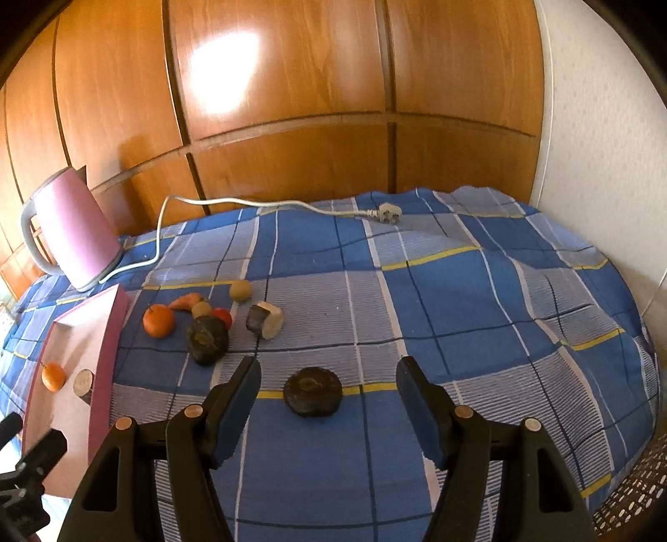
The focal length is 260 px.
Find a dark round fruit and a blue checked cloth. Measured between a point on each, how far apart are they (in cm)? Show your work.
Dark round fruit: pixel (313, 392), depth ≈ 17.3 cm
Blue checked cloth: pixel (510, 313), depth ≈ 23.0 cm
Offset in the image plane ≈ 21.7 cm
Depth offset = 23.0 - 17.3 = 5.7 cm
Distance = √(offset in the image plane² + depth offset²) = √(21.7² + 5.7²) = 22.4 cm
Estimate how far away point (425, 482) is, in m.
0.127
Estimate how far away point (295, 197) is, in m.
0.473
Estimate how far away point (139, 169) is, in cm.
39.2
